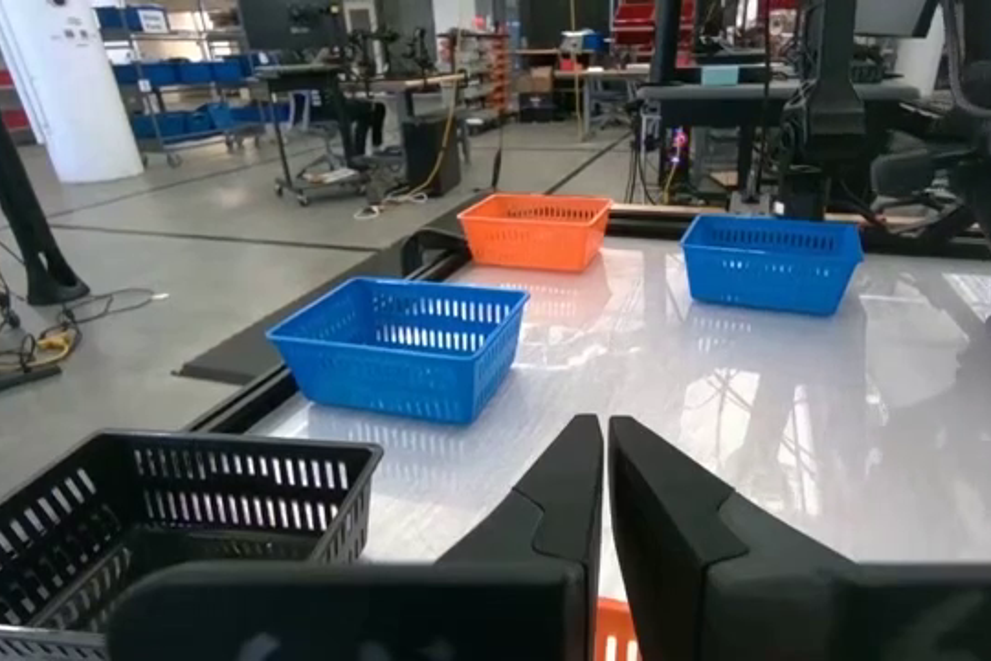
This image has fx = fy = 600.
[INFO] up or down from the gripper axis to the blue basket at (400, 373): Down
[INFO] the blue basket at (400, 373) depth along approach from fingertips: 32 centimeters
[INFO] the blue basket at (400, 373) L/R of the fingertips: Left
